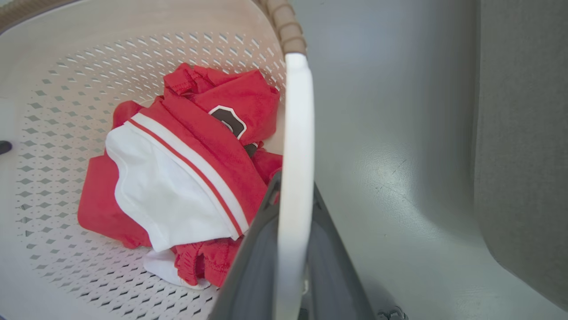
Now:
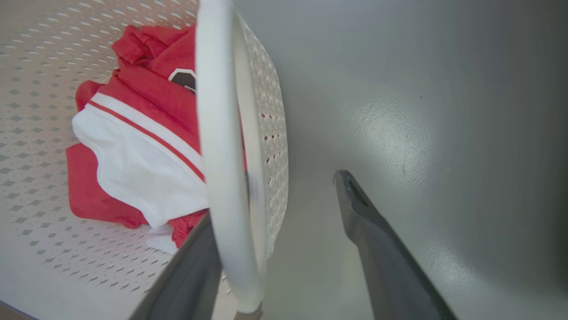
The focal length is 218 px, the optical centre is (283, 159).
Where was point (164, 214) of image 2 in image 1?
[172, 239]
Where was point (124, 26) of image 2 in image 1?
[180, 62]
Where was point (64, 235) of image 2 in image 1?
[61, 244]
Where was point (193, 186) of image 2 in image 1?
[214, 214]
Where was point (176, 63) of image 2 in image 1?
[219, 101]
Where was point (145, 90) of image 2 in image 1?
[186, 118]
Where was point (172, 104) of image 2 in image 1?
[208, 135]
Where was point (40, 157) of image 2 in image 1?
[61, 161]
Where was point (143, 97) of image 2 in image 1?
[182, 124]
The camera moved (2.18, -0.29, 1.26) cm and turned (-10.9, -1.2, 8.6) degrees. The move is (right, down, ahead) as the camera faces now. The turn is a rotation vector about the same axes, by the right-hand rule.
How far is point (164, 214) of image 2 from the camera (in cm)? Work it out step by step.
Match in image 1: (172, 239)
Lens distortion: small
Without the rotation = (172, 239) rotated by (10.9, 1.2, -8.6) degrees = (193, 208)
Disparity in x = 193 - 164 = 29 px
Pixels from centre = 193 - 283 = -90 px
Depth = (focal length * move right - pixels from centre * move ahead) / disparity = (218 * 2.18 - (-90) * 1.26) / 29 = (475.24 - (-113.4)) / 29 = 588.64 / 29 = 20.3 cm
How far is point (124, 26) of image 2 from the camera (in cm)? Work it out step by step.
Match in image 1: (180, 62)
Lens distortion: too large to triangulate
Depth by eye ≈ 17.3 cm
